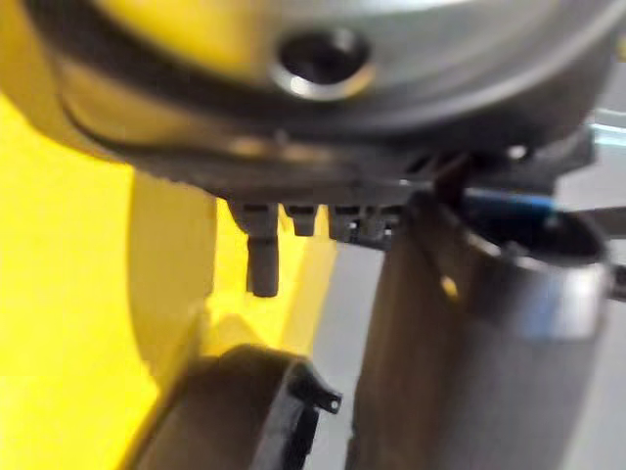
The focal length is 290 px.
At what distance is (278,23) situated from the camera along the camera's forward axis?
4.0 cm

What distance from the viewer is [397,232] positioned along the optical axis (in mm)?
64

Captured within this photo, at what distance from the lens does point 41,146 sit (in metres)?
0.07

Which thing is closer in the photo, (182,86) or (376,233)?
(182,86)

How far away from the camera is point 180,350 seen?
129mm

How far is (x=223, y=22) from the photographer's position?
0.04 m

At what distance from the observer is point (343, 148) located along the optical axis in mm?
52

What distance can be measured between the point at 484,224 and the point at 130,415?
0.13m

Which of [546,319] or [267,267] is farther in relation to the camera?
[267,267]

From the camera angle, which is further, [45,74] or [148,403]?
[148,403]

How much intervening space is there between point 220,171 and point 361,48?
1.38 inches

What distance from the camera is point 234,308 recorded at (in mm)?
168

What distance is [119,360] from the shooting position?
99 mm

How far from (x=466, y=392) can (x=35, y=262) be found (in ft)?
0.32

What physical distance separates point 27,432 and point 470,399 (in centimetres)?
10.6

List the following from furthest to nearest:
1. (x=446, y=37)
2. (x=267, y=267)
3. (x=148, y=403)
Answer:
(x=267, y=267) → (x=148, y=403) → (x=446, y=37)

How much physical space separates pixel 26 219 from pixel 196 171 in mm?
42

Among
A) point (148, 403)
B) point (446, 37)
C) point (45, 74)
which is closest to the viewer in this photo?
point (446, 37)

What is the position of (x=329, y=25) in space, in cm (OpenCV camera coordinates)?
(0.1, -3.1, 4.0)

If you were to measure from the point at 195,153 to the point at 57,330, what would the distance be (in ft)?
0.21

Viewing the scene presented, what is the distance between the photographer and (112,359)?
0.315 feet

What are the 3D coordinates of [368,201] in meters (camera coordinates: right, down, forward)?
(0.012, -0.014, 0.081)

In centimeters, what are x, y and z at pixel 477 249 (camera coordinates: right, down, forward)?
(2.4, -0.1, 4.6)
